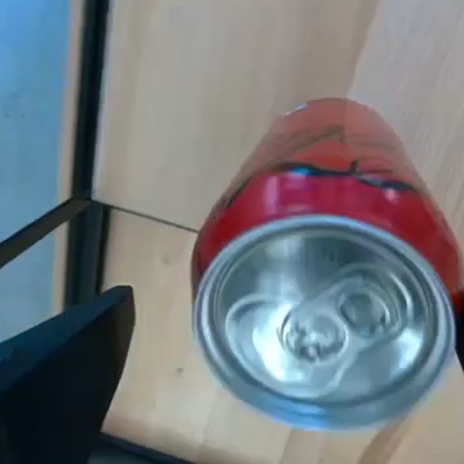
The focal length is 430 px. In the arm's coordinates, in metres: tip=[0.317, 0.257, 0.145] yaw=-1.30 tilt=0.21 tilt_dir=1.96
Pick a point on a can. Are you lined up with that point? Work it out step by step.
Can: at (328, 268)
Spot straight below the gripper: (285, 303)
Error right in the image ≈ 0.010 m
Error up in the image ≈ 0.018 m
Image right, in the arm's axes = (cos(yaw), sin(yaw)) = (cos(-1.30), sin(-1.30)) = (0.267, -0.964)
Image up, in the arm's axes = (-sin(yaw), cos(yaw)) = (0.964, 0.267)
Move = error right · image right + error up · image up = 0.010 · (0.267, -0.964) + 0.018 · (0.964, 0.267) = (0.020, -0.005) m
Goal = tip + move = (0.317, 0.257) + (0.020, -0.005) = (0.337, 0.252) m
Length of the move = √(0.020² + (-0.005)²) = 0.021 m
Lined up (within 0.02 m)? 0.021 ≥ 0.02, so no
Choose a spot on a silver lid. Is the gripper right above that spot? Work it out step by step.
Silver lid: at (326, 322)
Spot straight below the gripper: (285, 303)
Error right in the image ≈ 0.010 m
Error up in the image ≈ 0.007 m (measured in the arm's xy plane; from this camera angle, the point appears below the landing spot)
Image right, in the arm's axes = (cos(yaw), sin(yaw)) = (cos(-1.30), sin(-1.30)) = (0.267, -0.964)
Image up, in the arm's axes = (-sin(yaw), cos(yaw)) = (0.964, 0.267)
Move = error right · image right + error up · image up = 0.010 · (0.267, -0.964) + 0.007 · (0.964, 0.267) = (0.009, -0.008) m
Goal = tip + move = (0.317, 0.257) + (0.009, -0.008) = (0.326, 0.249) m
Length of the move = √(0.009² + (-0.008)²) = 0.012 m
Lined up (within 0.02 m)? 0.012 < 0.02, so yes
